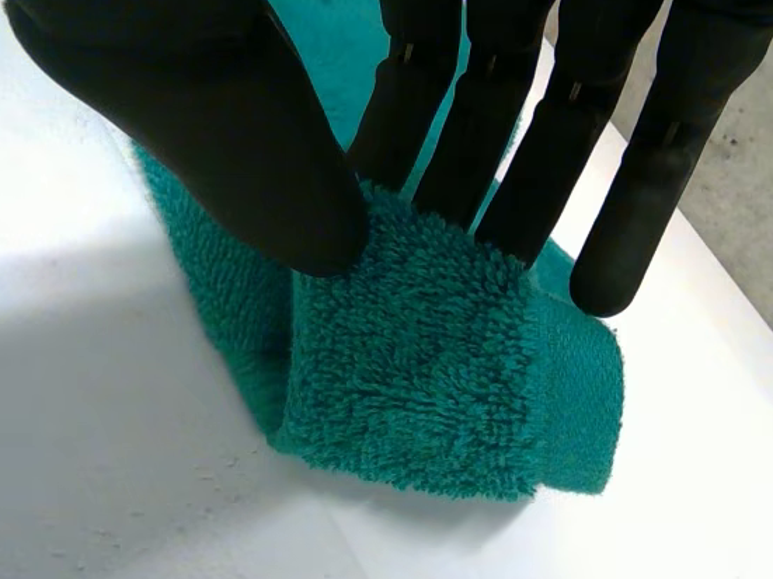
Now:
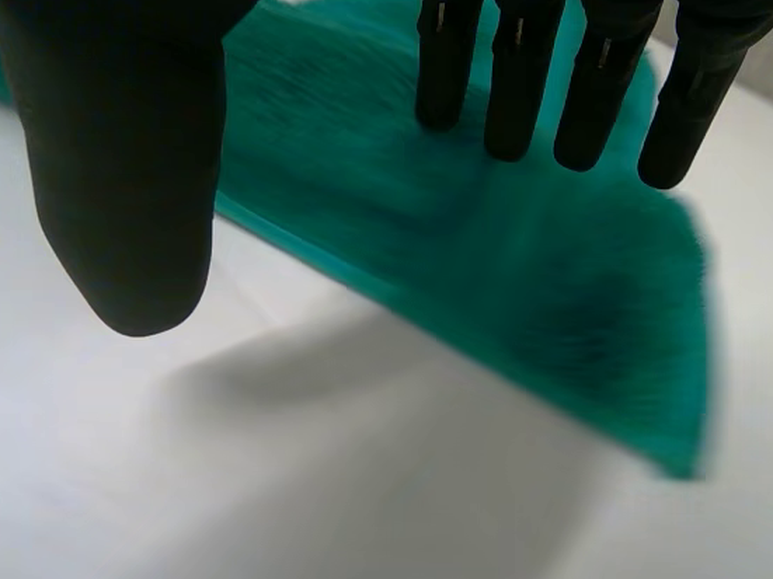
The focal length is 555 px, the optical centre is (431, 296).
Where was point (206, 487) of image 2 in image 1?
[184, 564]
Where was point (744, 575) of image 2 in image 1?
out of view
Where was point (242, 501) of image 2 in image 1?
out of view
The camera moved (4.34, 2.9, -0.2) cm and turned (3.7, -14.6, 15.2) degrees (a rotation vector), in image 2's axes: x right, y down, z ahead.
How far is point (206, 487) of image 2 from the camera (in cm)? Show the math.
In image 1: (184, 564)
Lens distortion: small
With the camera's turn undone = (184, 564) rotated by (-3.7, 14.6, -15.2) degrees = (411, 628)
Parallax in x = 411 - 206 = 205 px
Pixels from centre = 411 - 431 = -20 px
Depth = (focal length * move right - pixels from centre * move ahead) / parallax = (555 * 4.34 - (-20) * (-0.2)) / 205 = (2408.7 - 4) / 205 = 2404.7 / 205 = 11.7 cm
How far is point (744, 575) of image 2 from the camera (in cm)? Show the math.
In image 1: out of view, so can't triangulate
Estimated depth ≈ 14.1 cm
